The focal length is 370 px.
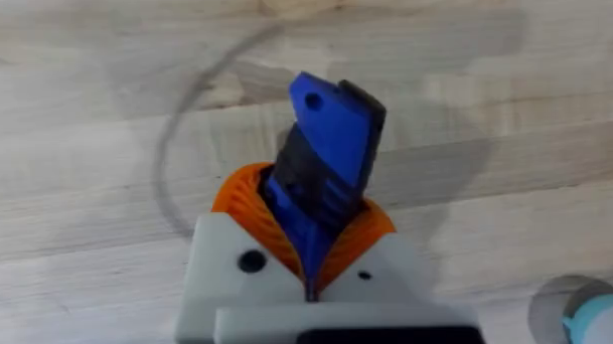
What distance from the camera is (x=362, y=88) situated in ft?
0.857

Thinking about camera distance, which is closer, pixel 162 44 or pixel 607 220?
pixel 162 44

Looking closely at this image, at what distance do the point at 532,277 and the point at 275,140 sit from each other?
0.238m

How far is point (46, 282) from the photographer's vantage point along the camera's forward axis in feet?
0.920

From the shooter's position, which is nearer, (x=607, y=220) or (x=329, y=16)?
(x=329, y=16)

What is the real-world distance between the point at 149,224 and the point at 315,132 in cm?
17.2

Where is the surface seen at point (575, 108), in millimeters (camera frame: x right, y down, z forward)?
(200, -48, 273)

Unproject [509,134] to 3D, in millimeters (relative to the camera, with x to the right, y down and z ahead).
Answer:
(152, -28, 275)

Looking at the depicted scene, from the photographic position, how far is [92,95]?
0.252 metres

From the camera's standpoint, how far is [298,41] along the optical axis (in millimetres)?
252

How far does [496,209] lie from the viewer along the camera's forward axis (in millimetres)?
288

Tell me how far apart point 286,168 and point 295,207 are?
1.9 centimetres

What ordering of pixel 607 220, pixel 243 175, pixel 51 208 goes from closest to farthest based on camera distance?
pixel 243 175 < pixel 51 208 < pixel 607 220

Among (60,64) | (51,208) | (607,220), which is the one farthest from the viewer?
(607,220)

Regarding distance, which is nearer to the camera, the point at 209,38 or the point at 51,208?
the point at 209,38

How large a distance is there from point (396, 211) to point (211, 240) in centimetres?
17.0

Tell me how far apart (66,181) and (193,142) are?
0.315 ft

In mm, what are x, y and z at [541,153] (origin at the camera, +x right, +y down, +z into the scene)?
(178, -14, 280)

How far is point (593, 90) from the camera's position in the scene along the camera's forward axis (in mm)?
271

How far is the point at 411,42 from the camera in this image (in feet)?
0.840

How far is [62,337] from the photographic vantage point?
291 millimetres

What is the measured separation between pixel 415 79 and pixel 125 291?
0.887 feet

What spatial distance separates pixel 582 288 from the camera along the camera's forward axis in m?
0.307
